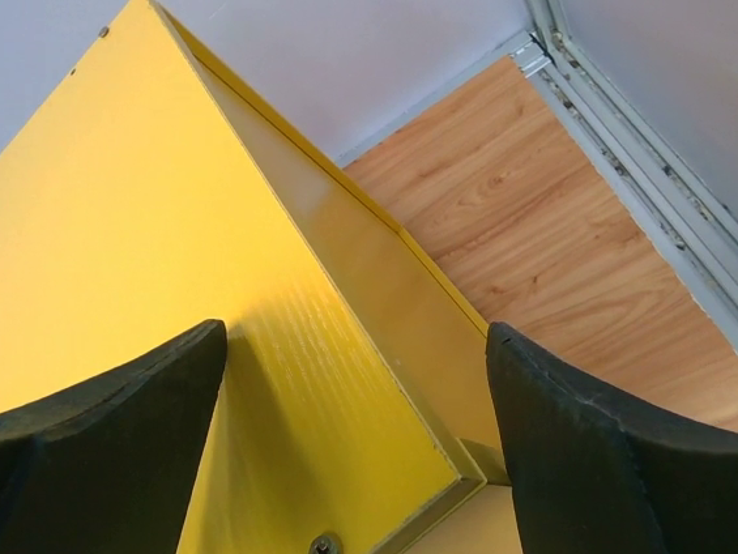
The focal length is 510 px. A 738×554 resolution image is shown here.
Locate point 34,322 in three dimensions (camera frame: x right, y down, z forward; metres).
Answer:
(-0.146, 0.020, 0.223)

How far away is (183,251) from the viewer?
0.183 m

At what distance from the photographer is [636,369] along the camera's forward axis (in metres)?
0.403

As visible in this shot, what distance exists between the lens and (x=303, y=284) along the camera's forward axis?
148mm

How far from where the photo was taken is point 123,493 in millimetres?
92

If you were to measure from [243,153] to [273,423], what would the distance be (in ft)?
0.321

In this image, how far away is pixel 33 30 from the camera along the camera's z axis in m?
0.473

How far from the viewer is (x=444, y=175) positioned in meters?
0.576

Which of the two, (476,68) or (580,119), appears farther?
(476,68)

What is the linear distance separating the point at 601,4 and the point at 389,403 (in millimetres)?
463

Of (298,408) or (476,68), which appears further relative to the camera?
(476,68)

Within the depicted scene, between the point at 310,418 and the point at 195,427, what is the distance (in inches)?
1.12

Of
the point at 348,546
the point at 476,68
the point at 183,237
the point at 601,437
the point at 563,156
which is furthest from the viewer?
the point at 476,68

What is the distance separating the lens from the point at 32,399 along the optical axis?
20.2 centimetres

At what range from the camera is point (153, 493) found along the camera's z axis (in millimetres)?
104

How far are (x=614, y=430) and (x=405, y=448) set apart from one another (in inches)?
2.12

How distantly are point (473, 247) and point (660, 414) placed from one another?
0.448 meters

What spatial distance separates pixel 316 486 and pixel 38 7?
1.748 feet

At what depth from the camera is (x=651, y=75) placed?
0.427 meters

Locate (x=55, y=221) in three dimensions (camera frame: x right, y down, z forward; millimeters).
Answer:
(-151, -27, 244)

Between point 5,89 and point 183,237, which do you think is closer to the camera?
point 183,237

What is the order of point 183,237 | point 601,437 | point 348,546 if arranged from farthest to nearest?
1. point 183,237
2. point 348,546
3. point 601,437

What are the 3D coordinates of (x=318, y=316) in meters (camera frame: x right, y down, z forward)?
(-0.014, 0.011, 0.142)
